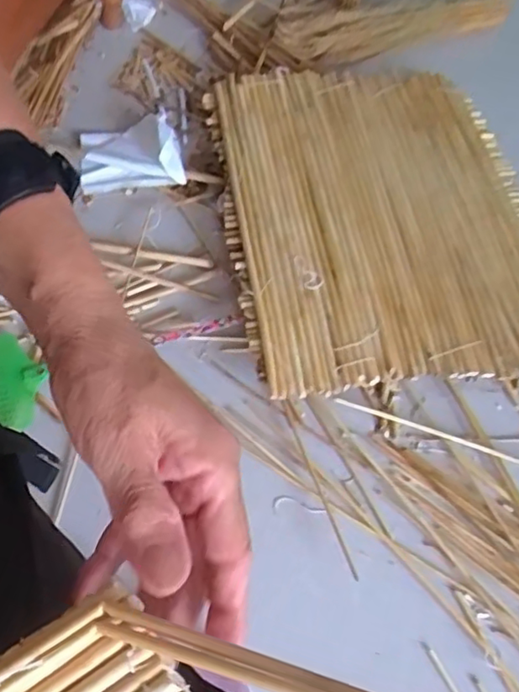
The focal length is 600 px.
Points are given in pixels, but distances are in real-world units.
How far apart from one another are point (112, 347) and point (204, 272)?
552 millimetres

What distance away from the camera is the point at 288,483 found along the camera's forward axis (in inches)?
27.15

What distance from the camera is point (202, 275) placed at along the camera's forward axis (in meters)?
0.79

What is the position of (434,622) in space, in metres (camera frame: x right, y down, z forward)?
(0.188, 0.300, 0.645)

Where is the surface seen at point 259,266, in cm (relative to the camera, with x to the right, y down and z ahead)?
(-0.2, -9.5, 76.2)

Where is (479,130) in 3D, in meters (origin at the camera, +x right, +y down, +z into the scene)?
(0.315, -0.306, 0.935)

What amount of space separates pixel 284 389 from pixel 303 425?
0.06 meters

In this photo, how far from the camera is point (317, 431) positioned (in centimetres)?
72.3

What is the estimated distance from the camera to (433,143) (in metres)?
0.90

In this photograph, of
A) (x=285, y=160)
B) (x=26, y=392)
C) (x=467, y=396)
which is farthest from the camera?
(x=285, y=160)

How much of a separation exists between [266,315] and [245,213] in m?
0.15

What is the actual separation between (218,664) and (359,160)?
2.564ft

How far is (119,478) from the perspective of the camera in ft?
0.72

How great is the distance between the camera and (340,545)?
67.3cm

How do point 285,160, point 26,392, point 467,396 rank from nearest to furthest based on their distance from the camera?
1. point 26,392
2. point 467,396
3. point 285,160

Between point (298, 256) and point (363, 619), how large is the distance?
434mm

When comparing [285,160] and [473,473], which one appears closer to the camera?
[473,473]

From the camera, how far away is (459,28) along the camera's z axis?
1.03 meters

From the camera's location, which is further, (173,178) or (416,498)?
(173,178)

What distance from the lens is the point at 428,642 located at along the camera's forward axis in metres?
0.64

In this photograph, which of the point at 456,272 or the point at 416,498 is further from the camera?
the point at 456,272

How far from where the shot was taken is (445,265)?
2.622 feet

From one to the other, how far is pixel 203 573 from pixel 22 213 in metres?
0.18
